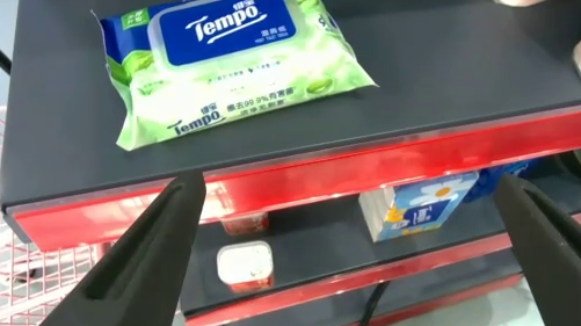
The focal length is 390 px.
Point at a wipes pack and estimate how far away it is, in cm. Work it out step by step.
Pixel: (220, 57)
Edges: (114, 85), (335, 25)
Size in the image = √((335 − 114)² + (85 − 25)²) = 229 px
Actual size ≈ 17.8 cm
Depth = focal length × actual size / size in the image = 390 × 17.8 / 229 = 30.3 cm
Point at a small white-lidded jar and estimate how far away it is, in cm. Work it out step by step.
Pixel: (246, 258)
Edges: (218, 271), (273, 263)
Size in the image = √((273 − 218)² + (271 − 263)²) = 56 px
Actual size ≈ 8.6 cm
Depth = focal length × actual size / size in the image = 390 × 8.6 / 56 = 59.9 cm
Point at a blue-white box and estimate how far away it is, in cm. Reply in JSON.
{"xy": [406, 210], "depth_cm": 60.9}
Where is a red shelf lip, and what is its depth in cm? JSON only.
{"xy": [284, 182], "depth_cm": 30.7}
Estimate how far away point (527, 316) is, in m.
1.217
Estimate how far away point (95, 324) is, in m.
0.071
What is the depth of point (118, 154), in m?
0.296
